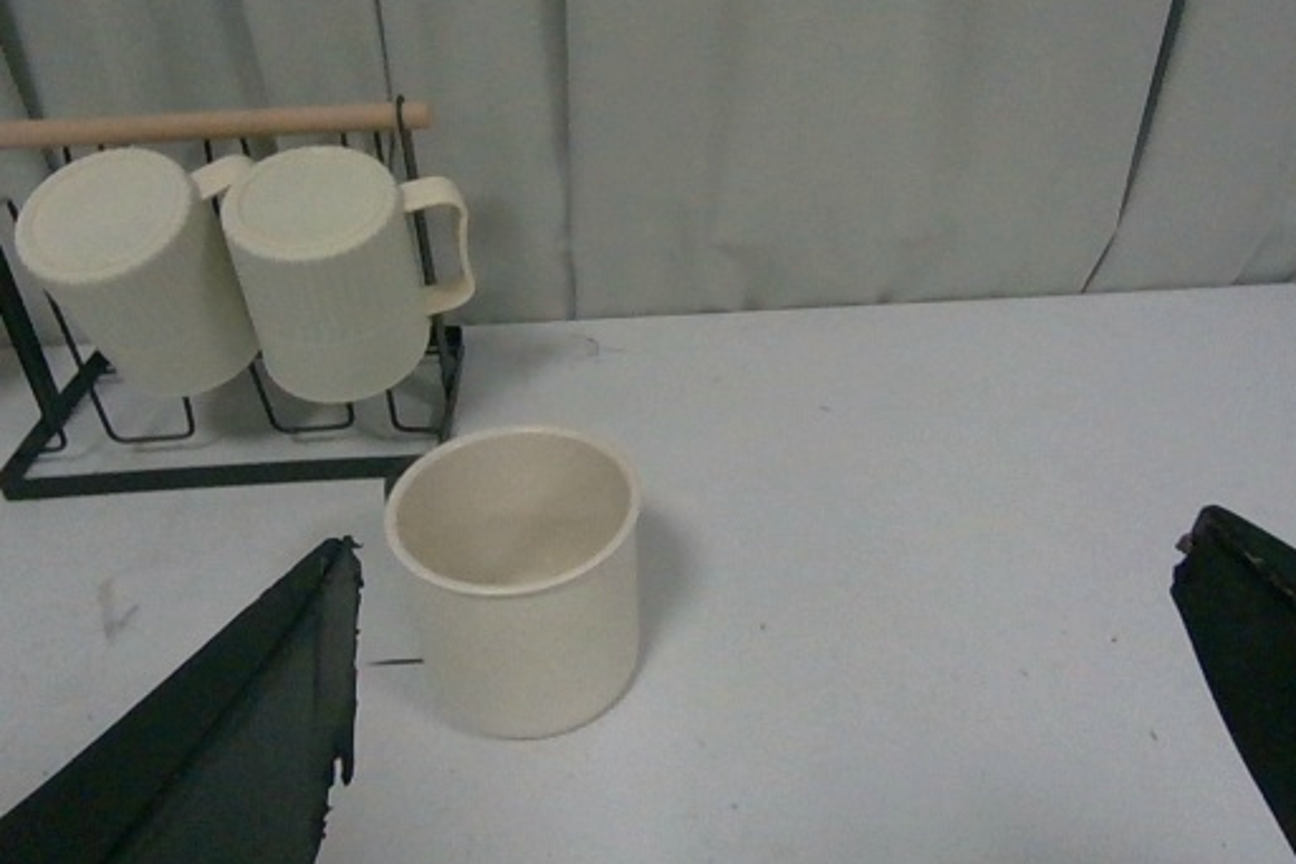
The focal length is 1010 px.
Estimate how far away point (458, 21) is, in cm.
52.8
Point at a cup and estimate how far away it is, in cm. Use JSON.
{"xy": [509, 526], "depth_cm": 44.4}
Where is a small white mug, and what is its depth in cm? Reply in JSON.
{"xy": [122, 241], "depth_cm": 42.3}
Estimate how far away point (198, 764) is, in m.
0.07
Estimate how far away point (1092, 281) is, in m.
0.67
